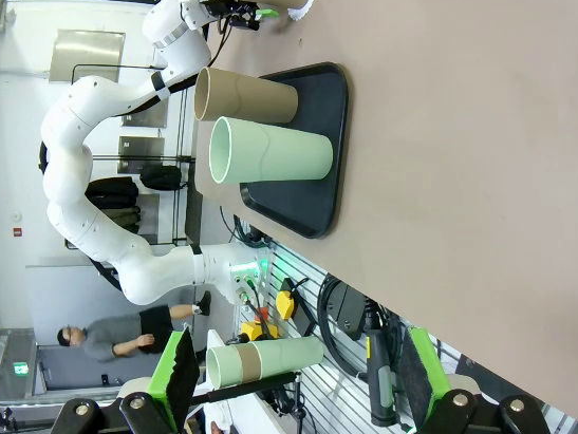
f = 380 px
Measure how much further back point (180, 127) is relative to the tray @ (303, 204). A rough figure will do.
Approximately 3.69 m.
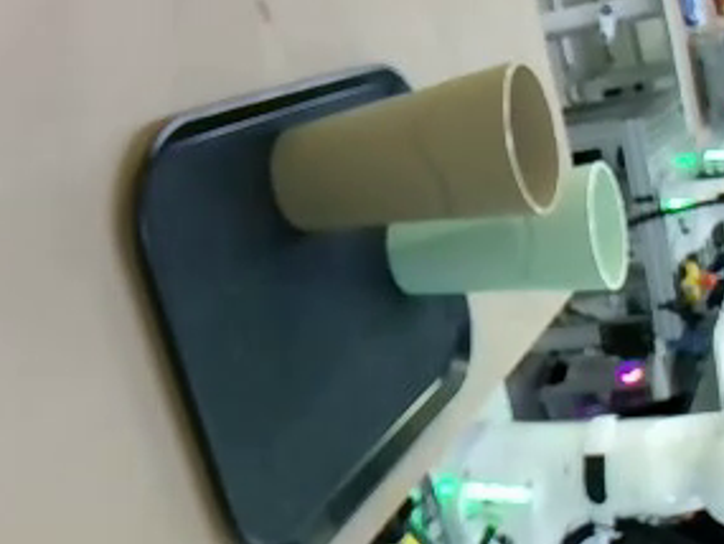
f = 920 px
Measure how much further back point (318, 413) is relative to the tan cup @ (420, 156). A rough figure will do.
Approximately 0.08 m.
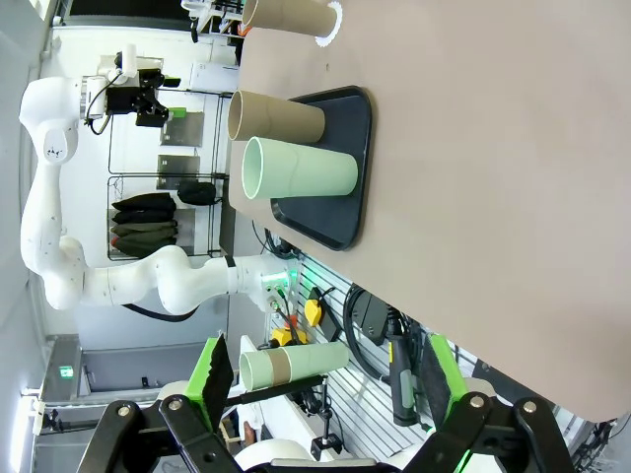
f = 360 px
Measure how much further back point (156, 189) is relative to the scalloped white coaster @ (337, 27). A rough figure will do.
Approximately 3.47 m.
